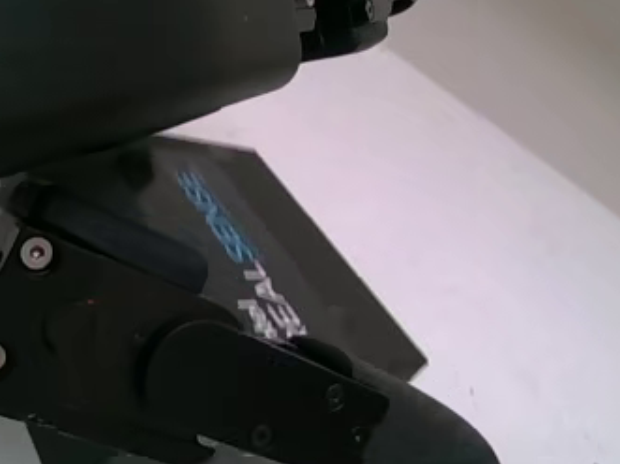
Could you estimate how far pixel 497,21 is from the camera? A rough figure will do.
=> I'd say 54 centimetres.
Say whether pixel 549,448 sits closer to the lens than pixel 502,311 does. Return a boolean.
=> true
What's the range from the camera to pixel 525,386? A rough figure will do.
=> About 31 centimetres from the camera.
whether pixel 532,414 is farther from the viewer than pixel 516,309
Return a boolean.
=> false
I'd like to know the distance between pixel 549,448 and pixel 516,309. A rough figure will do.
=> Straight line: 8 centimetres.
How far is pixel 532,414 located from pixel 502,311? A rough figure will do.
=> Close to 6 centimetres.
